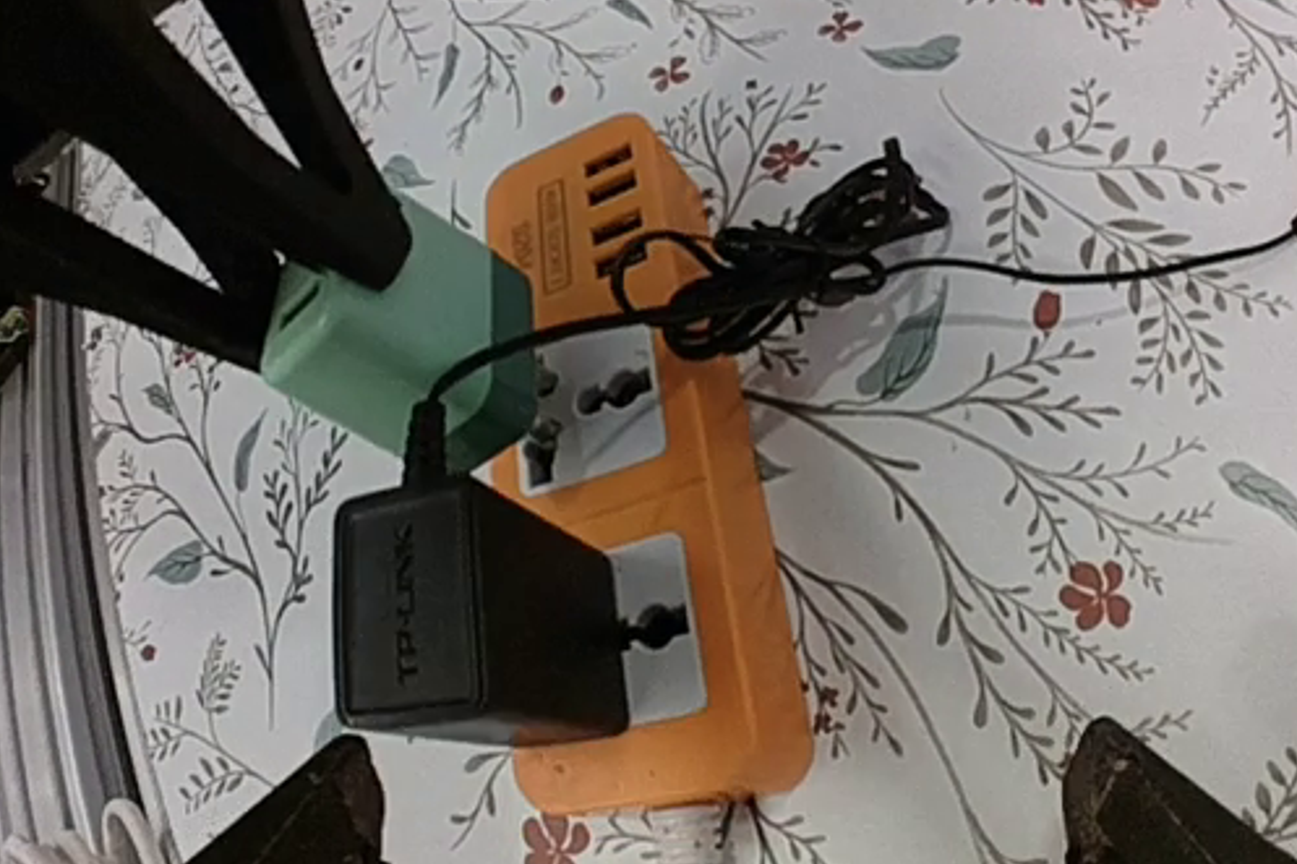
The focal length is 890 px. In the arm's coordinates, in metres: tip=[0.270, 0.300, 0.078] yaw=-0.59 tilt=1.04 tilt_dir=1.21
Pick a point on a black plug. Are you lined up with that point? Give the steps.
Black plug: pixel (478, 617)
Going straight down, the gripper lands at: (863, 798)
Offset right in the picture ≈ -0.032 m
Offset up in the picture ≈ 0.022 m
Picture right, in the arm's axes = (cos(yaw), sin(yaw)) = (cos(-0.59), sin(-0.59)) = (0.831, -0.556)
Picture up, in the arm's axes = (-sin(yaw), cos(yaw)) = (0.556, 0.831)
Move = offset right · picture right + offset up · picture up = -0.032 · (0.831, -0.556) + 0.022 · (0.556, 0.831) = (-0.014, 0.036) m
Goal = tip + move = (0.270, 0.300) + (-0.014, 0.036) = (0.256, 0.336) m
Distance to move = √((-0.014)² + 0.036²) = 0.039 m
Lined up (within 0.02 m)? 0.039 ≥ 0.02, so no
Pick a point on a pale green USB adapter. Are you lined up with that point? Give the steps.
Pale green USB adapter: pixel (356, 356)
Going straight down, the gripper lands at: (863, 798)
Offset right in the picture ≈ -0.054 m
Offset up in the picture ≈ 0.063 m
Picture right, in the arm's axes = (cos(yaw), sin(yaw)) = (cos(-0.59), sin(-0.59)) = (0.831, -0.556)
Picture up, in the arm's axes = (-sin(yaw), cos(yaw)) = (0.556, 0.831)
Move = offset right · picture right + offset up · picture up = -0.054 · (0.831, -0.556) + 0.063 · (0.556, 0.831) = (-0.010, 0.082) m
Goal = tip + move = (0.270, 0.300) + (-0.010, 0.082) = (0.260, 0.382) m
Distance to move = √((-0.010)² + 0.082²) = 0.083 m
Lined up (within 0.02 m)? 0.083 ≥ 0.02, so no
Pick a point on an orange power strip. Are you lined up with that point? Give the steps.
Orange power strip: pixel (564, 207)
Going straight down, the gripper lands at: (863, 798)
Offset right in the picture ≈ -0.047 m
Offset up in the picture ≈ 0.125 m
Picture right, in the arm's axes = (cos(yaw), sin(yaw)) = (cos(-0.59), sin(-0.59)) = (0.831, -0.556)
Picture up, in the arm's axes = (-sin(yaw), cos(yaw)) = (0.556, 0.831)
Move = offset right · picture right + offset up · picture up = -0.047 · (0.831, -0.556) + 0.125 · (0.556, 0.831) = (0.030, 0.130) m
Goal = tip + move = (0.270, 0.300) + (0.030, 0.130) = (0.300, 0.430) m
Distance to move = √(0.030² + 0.130²) = 0.133 m
Lined up (within 0.02 m)? 0.133 ≥ 0.02, so no
